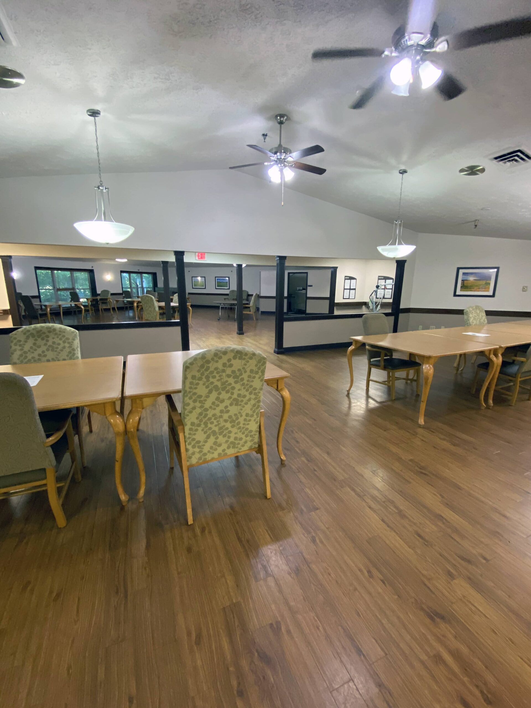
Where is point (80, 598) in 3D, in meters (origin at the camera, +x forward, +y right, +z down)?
(1.32, -0.83, 1.09)

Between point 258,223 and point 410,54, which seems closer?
point 410,54

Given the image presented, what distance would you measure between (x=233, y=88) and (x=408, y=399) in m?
3.47

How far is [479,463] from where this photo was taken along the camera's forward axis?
2.32 meters

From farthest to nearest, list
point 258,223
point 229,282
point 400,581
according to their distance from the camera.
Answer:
1. point 229,282
2. point 258,223
3. point 400,581

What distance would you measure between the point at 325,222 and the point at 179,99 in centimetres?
345

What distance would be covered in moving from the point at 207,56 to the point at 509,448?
369cm

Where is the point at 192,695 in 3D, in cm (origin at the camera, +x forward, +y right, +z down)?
(101, -25, 117)

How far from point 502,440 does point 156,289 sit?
1202 cm

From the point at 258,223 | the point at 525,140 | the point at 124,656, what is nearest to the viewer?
the point at 124,656

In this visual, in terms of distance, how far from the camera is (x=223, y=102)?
2.37 metres

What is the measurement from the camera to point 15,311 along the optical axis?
15.9ft

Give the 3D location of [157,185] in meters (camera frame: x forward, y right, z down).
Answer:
(4.09, -1.50, -2.34)

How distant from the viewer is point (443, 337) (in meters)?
3.61

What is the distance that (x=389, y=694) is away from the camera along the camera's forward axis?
1017mm

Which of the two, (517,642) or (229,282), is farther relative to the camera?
(229,282)

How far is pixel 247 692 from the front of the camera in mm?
1021

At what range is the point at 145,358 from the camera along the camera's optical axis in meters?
2.43

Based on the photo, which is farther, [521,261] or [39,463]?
[521,261]

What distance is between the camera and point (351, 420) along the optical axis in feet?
9.87

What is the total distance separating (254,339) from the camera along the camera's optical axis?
6.93m

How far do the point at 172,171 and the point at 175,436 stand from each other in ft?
12.5

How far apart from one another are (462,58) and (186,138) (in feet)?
7.76
